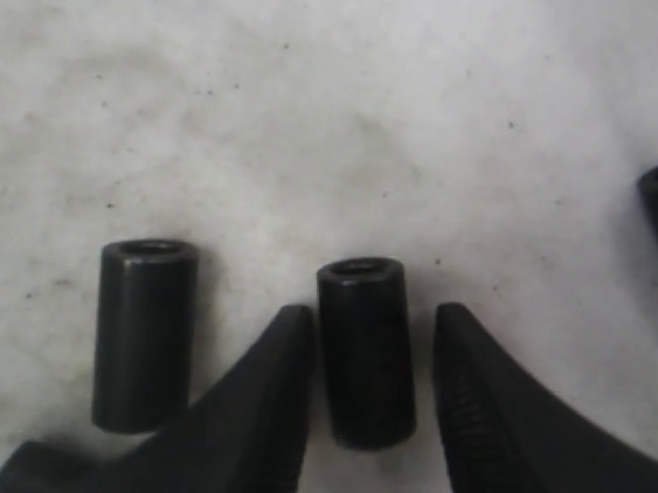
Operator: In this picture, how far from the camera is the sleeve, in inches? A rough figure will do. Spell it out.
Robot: Four inches.
